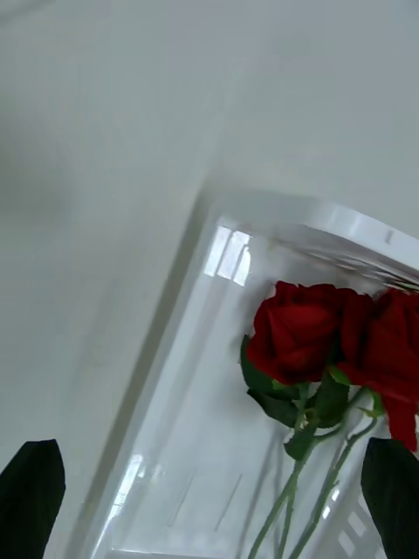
> From the camera, how far is the spot at pixel (305, 393)?
1) 0.28 metres 2) 0.17 metres
1
> Estimate, in the real 3D scene, the distance from the spot at pixel (274, 12) to the spot at pixel (139, 333).
1) 0.26 metres 2) 0.43 metres 3) 0.72 metres 4) 0.15 metres
1
> Tell me the distance between the camera and the spot at pixel (139, 333).
1) 0.62 metres 2) 0.19 metres 3) 0.42 metres 4) 0.28 metres
4
> Checking: how far is the spot at pixel (33, 174) from my camera right now?
1) 0.34 metres 2) 0.23 metres 3) 0.49 metres
2
> Could you check if the spot at pixel (274, 12) is closer to the camera than 0.5 metres?
1) No 2) Yes
2
> What is the depth value of the spot at pixel (106, 121)?
1) 0.24 metres 2) 0.07 metres 3) 0.13 metres 4) 0.43 metres
1
> Let me check the distance from the spot at pixel (128, 169) to the spot at pixel (106, 121).
1) 0.03 metres 2) 0.02 metres
1
> Estimate how far from the lens the spot at pixel (128, 169) is.
1) 0.12 metres 2) 0.25 metres 3) 0.03 metres 4) 0.05 metres
2
